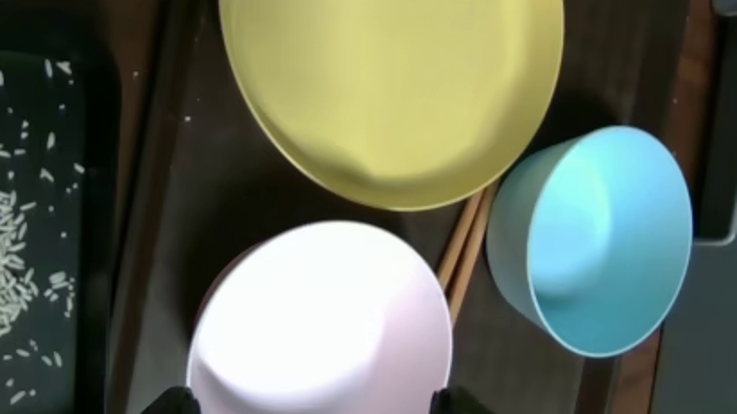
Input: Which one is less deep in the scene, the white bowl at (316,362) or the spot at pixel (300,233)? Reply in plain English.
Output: Out of the white bowl at (316,362) and the spot at pixel (300,233), closest to the camera is the spot at pixel (300,233).
